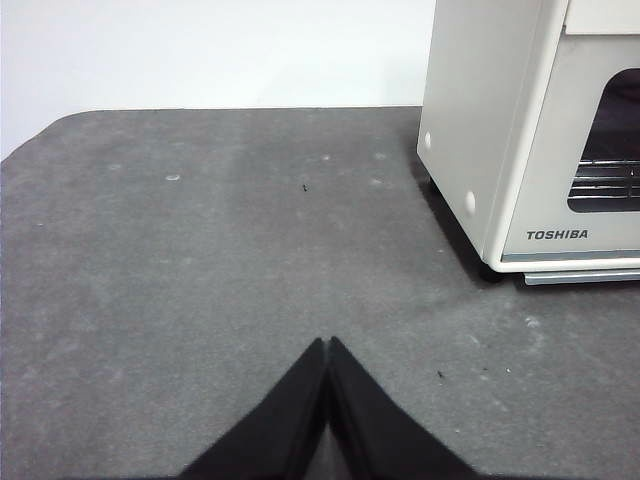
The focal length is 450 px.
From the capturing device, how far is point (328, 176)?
0.51m

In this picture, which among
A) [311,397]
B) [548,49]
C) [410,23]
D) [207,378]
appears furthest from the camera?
[410,23]

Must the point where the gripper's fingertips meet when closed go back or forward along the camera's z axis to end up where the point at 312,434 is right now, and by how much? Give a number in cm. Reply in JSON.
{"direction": "back", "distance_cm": 2.9}

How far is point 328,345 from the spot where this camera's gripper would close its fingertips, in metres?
0.12

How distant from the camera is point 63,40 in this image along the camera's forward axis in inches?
25.28

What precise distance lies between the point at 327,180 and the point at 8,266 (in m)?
0.30

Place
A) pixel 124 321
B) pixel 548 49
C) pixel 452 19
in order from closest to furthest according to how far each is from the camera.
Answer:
pixel 548 49 → pixel 124 321 → pixel 452 19

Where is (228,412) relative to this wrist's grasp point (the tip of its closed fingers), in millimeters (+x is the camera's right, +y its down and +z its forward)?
(-55, 63, 124)

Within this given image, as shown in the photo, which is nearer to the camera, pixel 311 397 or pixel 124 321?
pixel 311 397

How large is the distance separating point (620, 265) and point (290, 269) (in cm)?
23.5

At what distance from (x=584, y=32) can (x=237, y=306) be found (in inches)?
10.25

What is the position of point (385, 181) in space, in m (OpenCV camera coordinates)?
(0.063, -0.065, 0.495)

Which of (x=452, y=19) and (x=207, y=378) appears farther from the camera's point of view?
(x=452, y=19)

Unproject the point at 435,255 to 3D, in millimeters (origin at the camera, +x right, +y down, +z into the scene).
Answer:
(89, 12, 374)

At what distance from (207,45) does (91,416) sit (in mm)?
564

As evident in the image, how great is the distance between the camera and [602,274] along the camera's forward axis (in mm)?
319

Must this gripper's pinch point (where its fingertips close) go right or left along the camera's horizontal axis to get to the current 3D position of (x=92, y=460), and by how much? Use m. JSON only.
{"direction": "left", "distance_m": 0.116}

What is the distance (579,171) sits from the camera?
0.940ft

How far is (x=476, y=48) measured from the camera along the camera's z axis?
314 mm

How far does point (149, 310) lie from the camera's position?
12.45 inches

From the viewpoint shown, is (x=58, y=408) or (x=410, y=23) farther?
(x=410, y=23)

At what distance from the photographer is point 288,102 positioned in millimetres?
715

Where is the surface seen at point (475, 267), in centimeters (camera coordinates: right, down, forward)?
(11.7, 2.1, 36.1)

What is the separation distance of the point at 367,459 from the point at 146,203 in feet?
1.40

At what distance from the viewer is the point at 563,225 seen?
0.30 metres

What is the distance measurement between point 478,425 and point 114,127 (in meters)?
0.60

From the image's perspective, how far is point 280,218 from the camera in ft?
1.40
